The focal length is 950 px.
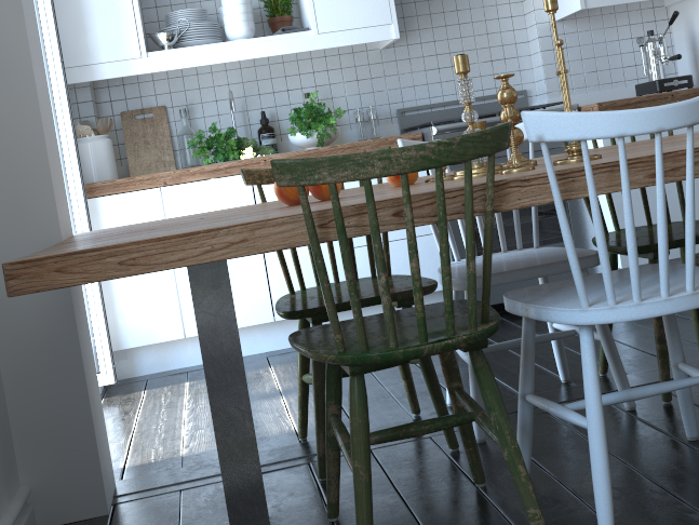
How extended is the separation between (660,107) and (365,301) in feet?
3.25

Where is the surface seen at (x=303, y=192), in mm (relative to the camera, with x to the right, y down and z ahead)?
(-84, -127, 1722)

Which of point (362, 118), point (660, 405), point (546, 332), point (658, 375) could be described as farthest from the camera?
point (362, 118)

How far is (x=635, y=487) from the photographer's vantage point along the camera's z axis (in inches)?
82.9

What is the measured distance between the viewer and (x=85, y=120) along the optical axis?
4.35m

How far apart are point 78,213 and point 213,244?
7.47 feet

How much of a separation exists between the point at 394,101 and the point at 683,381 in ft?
9.69

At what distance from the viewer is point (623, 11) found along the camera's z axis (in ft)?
15.8

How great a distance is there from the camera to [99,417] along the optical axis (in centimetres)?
262

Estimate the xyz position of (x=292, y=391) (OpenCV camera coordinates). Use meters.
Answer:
(-0.21, 0.47, 3.52)

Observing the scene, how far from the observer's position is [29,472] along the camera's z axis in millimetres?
2468

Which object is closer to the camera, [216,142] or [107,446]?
[107,446]

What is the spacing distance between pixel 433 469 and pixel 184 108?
2.69 metres

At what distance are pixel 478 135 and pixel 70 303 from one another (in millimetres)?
1226

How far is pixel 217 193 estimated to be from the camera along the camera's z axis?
166 inches

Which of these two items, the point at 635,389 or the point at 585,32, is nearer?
the point at 635,389

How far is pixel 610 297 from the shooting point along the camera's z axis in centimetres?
186

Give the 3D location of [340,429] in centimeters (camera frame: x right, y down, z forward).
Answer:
(-2, 35, 205)

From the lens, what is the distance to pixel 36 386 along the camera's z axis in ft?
8.05

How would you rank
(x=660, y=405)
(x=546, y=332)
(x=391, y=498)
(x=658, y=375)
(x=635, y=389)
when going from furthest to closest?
(x=546, y=332)
(x=658, y=375)
(x=660, y=405)
(x=391, y=498)
(x=635, y=389)

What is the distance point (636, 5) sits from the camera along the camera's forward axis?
482 centimetres

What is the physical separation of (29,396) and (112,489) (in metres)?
0.38

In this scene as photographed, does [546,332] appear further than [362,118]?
No
